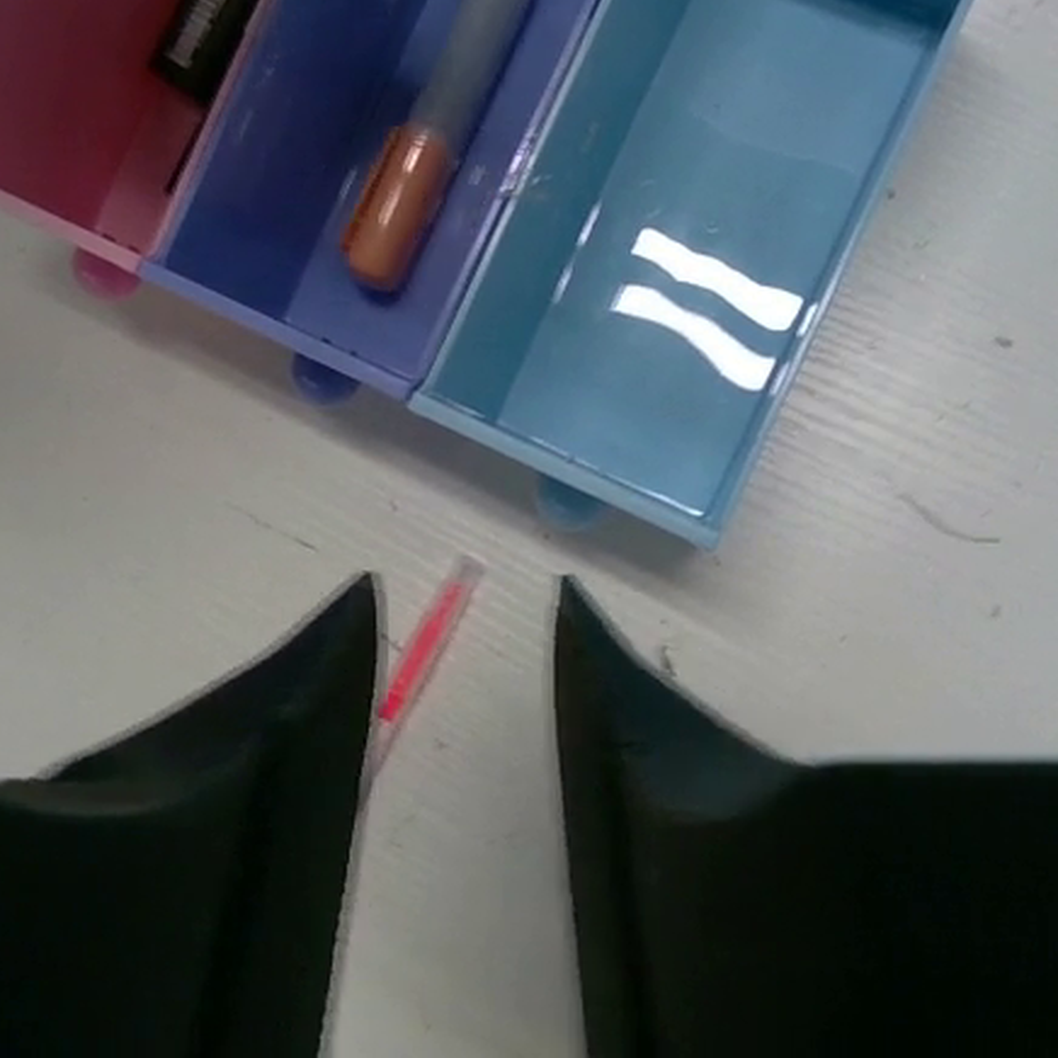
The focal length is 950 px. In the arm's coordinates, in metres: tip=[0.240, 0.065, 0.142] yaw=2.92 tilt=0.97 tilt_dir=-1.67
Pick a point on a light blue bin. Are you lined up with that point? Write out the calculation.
Light blue bin: pixel (772, 32)
Where the gripper would land if it went straight down: (562, 579)
Offset right in the image ≈ 0.061 m
Offset up in the image ≈ 0.157 m
Image right, in the arm's axes = (cos(yaw), sin(yaw)) = (cos(2.92), sin(2.92)) = (-0.976, 0.220)
Image up, in the arm's axes = (-sin(yaw), cos(yaw)) = (-0.220, -0.976)
Move = offset right × image right + offset up × image up = 0.061 × (-0.976, 0.220) + 0.157 × (-0.220, -0.976) = (-0.094, -0.140) m
Goal = tip + move = (0.240, 0.065) + (-0.094, -0.140) = (0.146, -0.075) m
Length of the move = √((-0.094)² + (-0.140)²) = 0.169 m
Lined up (within 0.02 m)? 0.169 ≥ 0.02, so no
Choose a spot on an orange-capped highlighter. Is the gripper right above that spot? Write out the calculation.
Orange-capped highlighter: pixel (411, 178)
Where the gripper would land if it went straight down: (562, 579)
Offset right in the image ≈ -0.042 m
Offset up in the image ≈ 0.115 m
Image right, in the arm's axes = (cos(yaw), sin(yaw)) = (cos(2.92), sin(2.92)) = (-0.976, 0.220)
Image up, in the arm's axes = (-sin(yaw), cos(yaw)) = (-0.220, -0.976)
Move = offset right × image right + offset up × image up = -0.042 × (-0.976, 0.220) + 0.115 × (-0.220, -0.976) = (0.016, -0.121) m
Goal = tip + move = (0.240, 0.065) + (0.016, -0.121) = (0.256, -0.056) m
Length of the move = √(0.016² + (-0.121)²) = 0.122 m
Lined up (within 0.02 m)? 0.122 ≥ 0.02, so no
